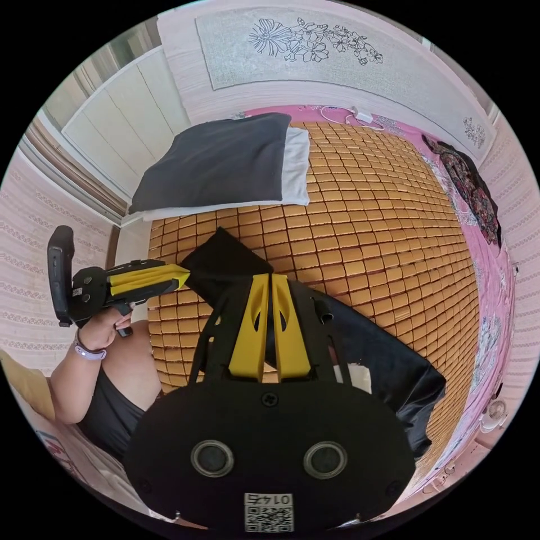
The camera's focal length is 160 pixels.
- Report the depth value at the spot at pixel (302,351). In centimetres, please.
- 6.5 cm
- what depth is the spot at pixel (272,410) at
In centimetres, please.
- 4.0 cm
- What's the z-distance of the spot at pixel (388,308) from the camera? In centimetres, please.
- 20.2 cm
